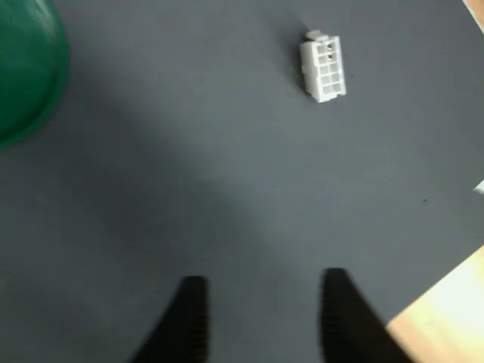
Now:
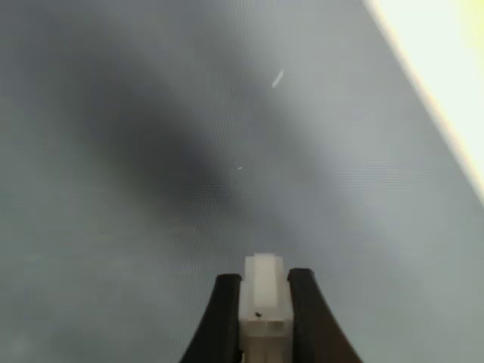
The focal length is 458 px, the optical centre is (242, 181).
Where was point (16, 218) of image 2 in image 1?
[105, 47]
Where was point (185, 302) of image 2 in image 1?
[243, 121]
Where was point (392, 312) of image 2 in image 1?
[406, 119]
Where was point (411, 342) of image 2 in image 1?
[422, 146]
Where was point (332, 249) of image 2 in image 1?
[357, 63]
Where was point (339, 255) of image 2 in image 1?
[363, 69]
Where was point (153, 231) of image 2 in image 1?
[217, 55]
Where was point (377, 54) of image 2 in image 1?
out of view
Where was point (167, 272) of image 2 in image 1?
[228, 93]
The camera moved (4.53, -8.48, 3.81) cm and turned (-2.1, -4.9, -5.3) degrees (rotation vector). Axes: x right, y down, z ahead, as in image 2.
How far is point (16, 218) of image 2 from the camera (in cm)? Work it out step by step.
Match in image 1: (105, 47)
Lens distortion: small
Without the rotation = (105, 47) rotated by (2.1, 4.9, 5.3) degrees = (159, 21)
Parallax in y = 21 - 218 = -197 px
Pixels from centre = 21 - 181 = -160 px
Depth = (focal length * move down - pixels from centre * move ahead) / parallax = (458 * (-8.48) - (-160) * 3.81) / (-197) = (-3883.84 - (-609.6)) / (-197) = -3274.24 / (-197) = 16.6 cm
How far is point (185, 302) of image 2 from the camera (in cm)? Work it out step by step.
Match in image 1: (243, 121)
Lens distortion: small
Without the rotation = (243, 121) rotated by (2.1, 4.9, 5.3) degrees = (289, 106)
Parallax in y = 106 - 302 = -196 px
Pixels from centre = 106 - 181 = -75 px
Depth = (focal length * move down - pixels from centre * move ahead) / parallax = (458 * (-8.48) - (-75) * 3.81) / (-196) = (-3883.84 - (-285.75)) / (-196) = -3598.09 / (-196) = 18.4 cm
